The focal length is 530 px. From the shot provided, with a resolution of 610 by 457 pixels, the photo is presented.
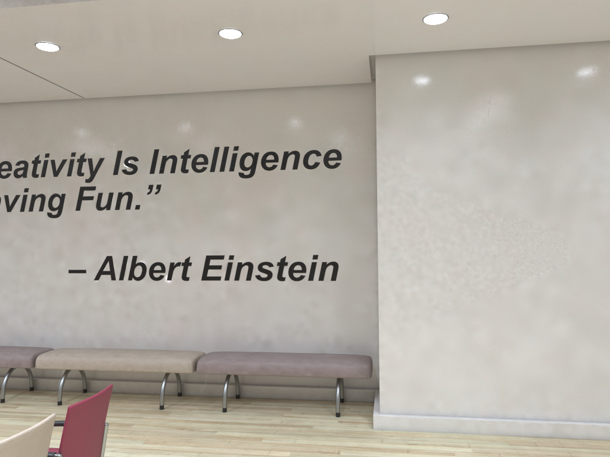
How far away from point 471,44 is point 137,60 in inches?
123

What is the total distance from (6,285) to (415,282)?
4.98 m

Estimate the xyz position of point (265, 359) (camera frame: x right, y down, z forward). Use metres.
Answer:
(-0.40, 1.35, 5.47)

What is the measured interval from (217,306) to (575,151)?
13.2ft

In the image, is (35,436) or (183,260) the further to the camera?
(183,260)

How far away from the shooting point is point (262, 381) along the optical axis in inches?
236

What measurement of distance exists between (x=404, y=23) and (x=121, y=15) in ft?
7.30

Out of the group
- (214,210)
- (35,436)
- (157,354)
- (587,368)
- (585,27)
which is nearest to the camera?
(35,436)

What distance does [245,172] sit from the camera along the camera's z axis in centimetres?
608

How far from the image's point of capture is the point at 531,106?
15.8 ft

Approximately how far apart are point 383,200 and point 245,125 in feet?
6.65

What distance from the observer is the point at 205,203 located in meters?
6.15

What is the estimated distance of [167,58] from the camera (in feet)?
16.4

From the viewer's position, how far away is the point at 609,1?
3.91 meters

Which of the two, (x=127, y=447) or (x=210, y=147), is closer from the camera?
(x=127, y=447)

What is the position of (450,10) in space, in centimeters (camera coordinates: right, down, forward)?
(111, -167, 404)

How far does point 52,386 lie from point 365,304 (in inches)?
152

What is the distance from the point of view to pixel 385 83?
5.02m

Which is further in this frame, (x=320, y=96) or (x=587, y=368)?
(x=320, y=96)

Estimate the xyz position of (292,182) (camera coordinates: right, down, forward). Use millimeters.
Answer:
(-139, -530, 5998)

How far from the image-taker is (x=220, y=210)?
612cm

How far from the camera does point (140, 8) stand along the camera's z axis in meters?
3.96

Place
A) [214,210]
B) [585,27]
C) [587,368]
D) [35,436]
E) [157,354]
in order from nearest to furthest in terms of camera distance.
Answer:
[35,436] → [585,27] → [587,368] → [157,354] → [214,210]
